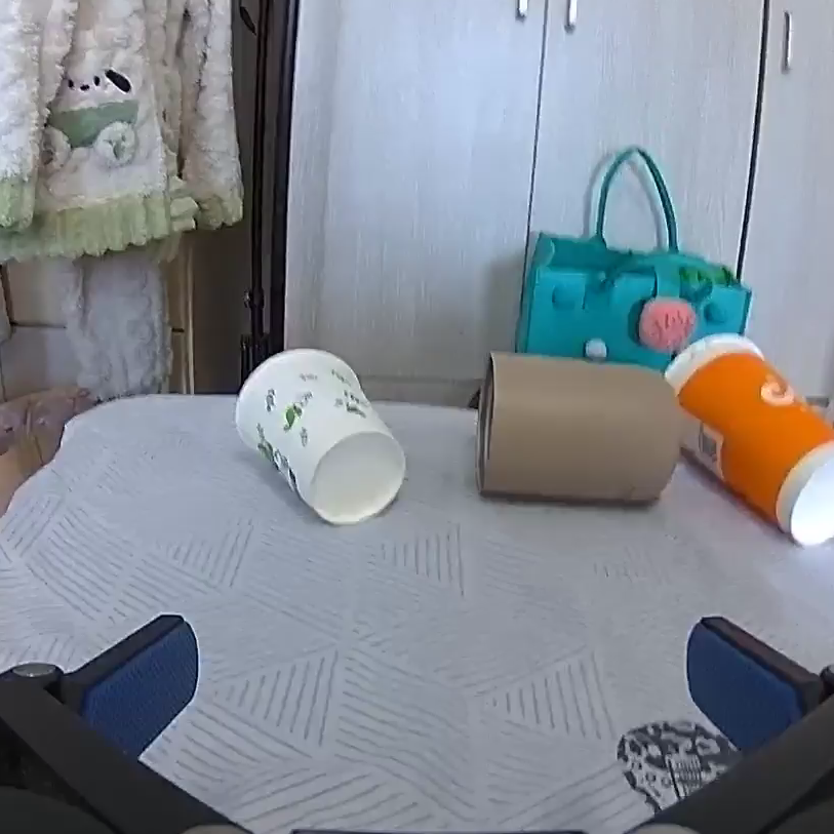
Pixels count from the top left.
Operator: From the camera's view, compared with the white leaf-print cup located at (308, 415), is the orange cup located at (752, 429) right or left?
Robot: Right
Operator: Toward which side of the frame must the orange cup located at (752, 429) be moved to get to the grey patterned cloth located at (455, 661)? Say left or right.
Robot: Left
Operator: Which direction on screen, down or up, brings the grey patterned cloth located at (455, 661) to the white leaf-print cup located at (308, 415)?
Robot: Up
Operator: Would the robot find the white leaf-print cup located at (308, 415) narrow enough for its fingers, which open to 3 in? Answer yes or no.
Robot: Yes
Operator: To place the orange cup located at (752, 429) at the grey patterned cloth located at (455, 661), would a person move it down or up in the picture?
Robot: Down
